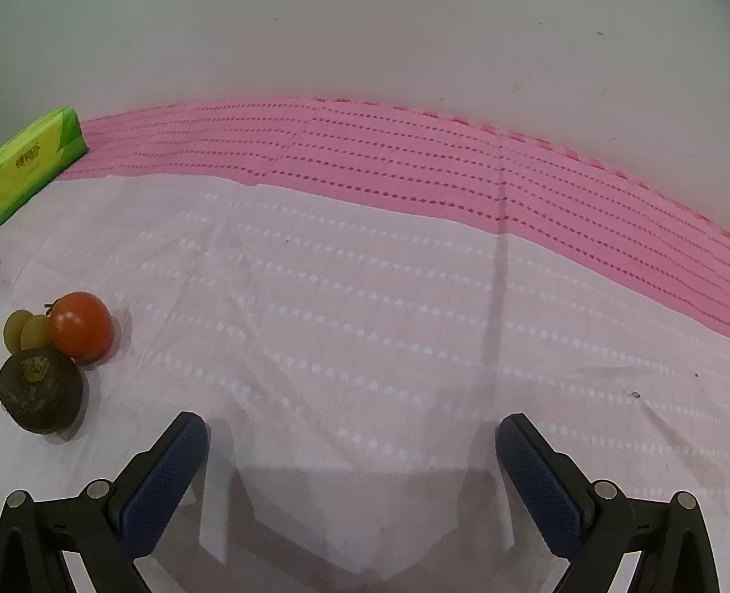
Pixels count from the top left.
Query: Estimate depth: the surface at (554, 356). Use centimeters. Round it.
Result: 13
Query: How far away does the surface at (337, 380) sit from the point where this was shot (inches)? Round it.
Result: 5
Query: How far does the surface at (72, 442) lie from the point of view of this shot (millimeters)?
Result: 95
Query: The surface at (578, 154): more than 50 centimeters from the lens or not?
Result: no
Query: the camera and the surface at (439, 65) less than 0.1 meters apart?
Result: no
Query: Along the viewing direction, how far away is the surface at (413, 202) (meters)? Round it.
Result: 0.19
